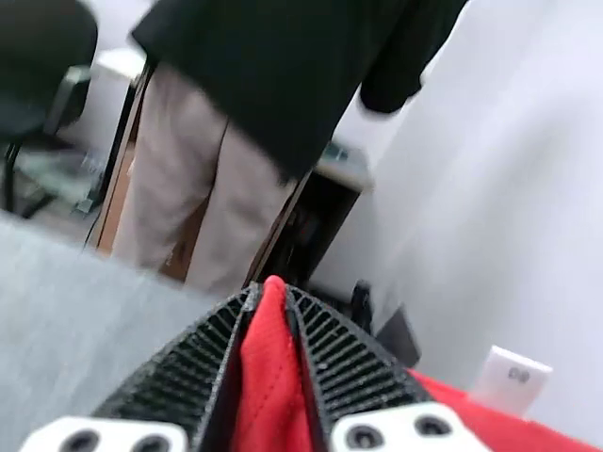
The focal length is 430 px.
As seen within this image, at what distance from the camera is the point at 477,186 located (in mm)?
1101

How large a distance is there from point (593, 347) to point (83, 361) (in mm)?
773

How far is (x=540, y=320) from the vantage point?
81.8cm

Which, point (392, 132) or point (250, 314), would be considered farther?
point (392, 132)

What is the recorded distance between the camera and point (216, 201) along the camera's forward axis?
2.847 ft

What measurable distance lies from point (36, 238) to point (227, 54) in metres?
0.40

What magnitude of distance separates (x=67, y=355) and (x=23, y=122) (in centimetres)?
119.5

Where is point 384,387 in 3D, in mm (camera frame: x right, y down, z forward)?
(19, 33, 85)

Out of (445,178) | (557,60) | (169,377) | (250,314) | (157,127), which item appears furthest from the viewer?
(445,178)

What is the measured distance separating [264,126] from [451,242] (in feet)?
2.16

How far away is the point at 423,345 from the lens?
113.2 cm

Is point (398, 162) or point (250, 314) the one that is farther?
point (398, 162)

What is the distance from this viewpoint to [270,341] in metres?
0.11

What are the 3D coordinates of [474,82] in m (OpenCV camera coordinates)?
(0.520, -0.391, 1.216)

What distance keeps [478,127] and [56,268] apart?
1.05 m

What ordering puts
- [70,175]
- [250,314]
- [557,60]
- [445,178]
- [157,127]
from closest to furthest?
[250,314] < [157,127] < [557,60] < [445,178] < [70,175]

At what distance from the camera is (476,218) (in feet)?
3.52

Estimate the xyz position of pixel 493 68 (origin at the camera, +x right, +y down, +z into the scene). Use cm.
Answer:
(54.6, -41.0, 115.8)

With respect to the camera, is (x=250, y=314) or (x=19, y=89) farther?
(x=19, y=89)

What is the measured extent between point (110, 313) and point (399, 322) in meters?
0.92

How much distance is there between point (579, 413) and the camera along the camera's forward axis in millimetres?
692

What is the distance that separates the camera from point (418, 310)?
1193 millimetres

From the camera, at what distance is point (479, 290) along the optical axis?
99.9 cm
